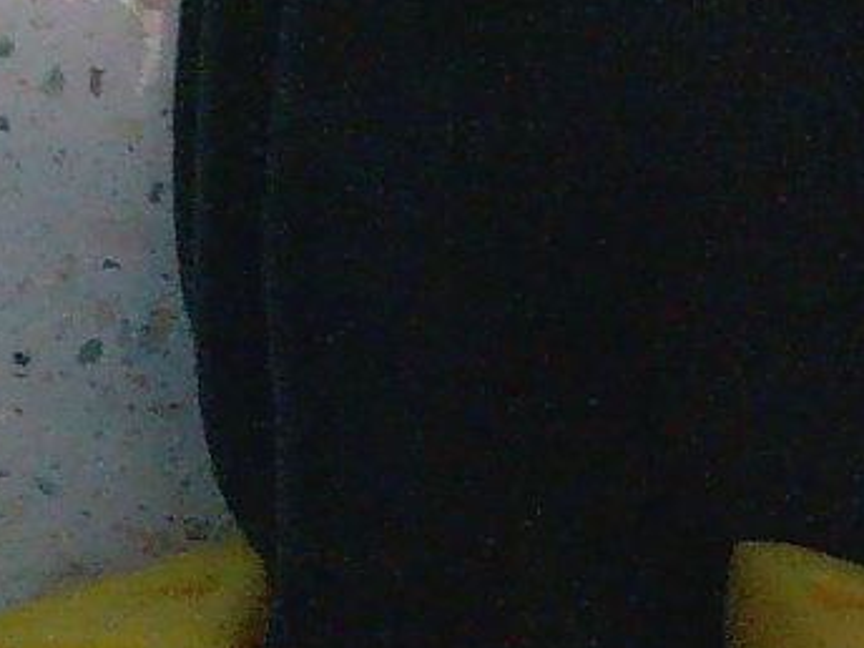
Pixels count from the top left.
Distance between end-effector fingertips and the black cloth seen at (724, 131) (cm)? Format: JSON
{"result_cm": 5.4}
